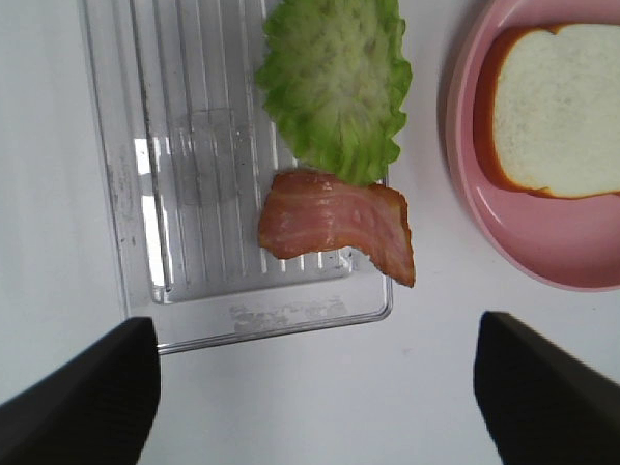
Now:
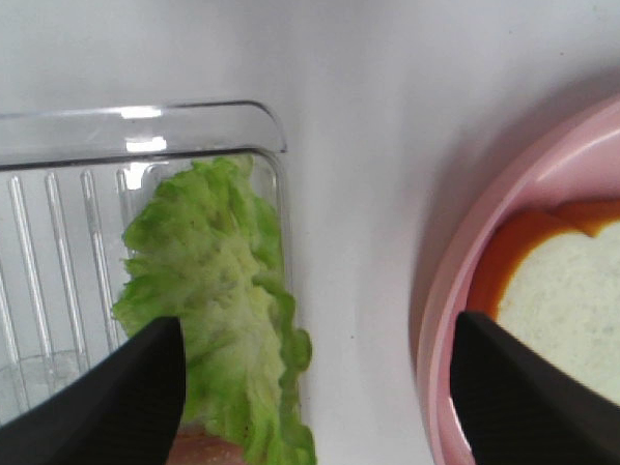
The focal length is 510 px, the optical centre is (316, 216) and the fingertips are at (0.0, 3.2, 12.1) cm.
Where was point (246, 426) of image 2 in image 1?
[337, 154]
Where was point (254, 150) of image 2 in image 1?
out of view
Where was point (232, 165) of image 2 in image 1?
out of view
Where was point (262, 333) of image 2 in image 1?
[354, 86]
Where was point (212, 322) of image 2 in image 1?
[316, 86]
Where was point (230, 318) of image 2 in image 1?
[330, 79]
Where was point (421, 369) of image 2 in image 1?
[449, 132]
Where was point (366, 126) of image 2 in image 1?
out of view
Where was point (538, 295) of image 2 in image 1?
[522, 73]
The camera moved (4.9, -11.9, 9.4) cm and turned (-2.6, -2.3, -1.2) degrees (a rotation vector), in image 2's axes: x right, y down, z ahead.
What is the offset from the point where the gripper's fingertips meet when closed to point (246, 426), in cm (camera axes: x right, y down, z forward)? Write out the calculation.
Match in image 1: (337, 154)
Lens distortion: small
Corrected for the turn = (337, 154) rotated by (2.6, 2.3, 1.2) degrees = (359, 131)
Parallax in y = 131 - 426 = -295 px
Pixels from centre = 131 - 216 = -85 px
Depth = (focal length · move down - pixels from centre · move ahead) / parallax = (510 · (-11.9) - (-85) · 9.4) / (-295) = (-6069 - (-799)) / (-295) = -5270 / (-295) = 17.9 cm
Right of the camera = (x - centre x) · depth / focal length = (246 - 316) · 17.9 / 510 = -2.5 cm
Down from the camera = (y - centre y) · depth / focal length = (426 - 216) · 17.9 / 510 = 7.4 cm
From the fingertips = (right, down, depth) - fingertips = (-2.5, 7.4, 17.9) - (0.0, 3.2, 12.1) = (-2.5, 4.2, 5.8) cm
Would closing now pinch that exact spot? no
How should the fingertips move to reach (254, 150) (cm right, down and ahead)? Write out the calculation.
Match in image 1: out of view, so can't triangulate
Depth ≈ 17.7 cm
Right of the camera = (x - centre x) · depth / focal length = (254 - 316) · 17.7 / 510 = -2.2 cm
Down from the camera = (y - centre y) · depth / focal length = (150 - 216) · 17.7 / 510 = -2.3 cm
From the fingertips = (right, down, depth) - fingertips = (-2.2, -2.3, 17.7) - (0.0, 3.2, 12.1) = (-2.2, -5.5, 5.6) cm
Would closing now pinch that exact spot? no
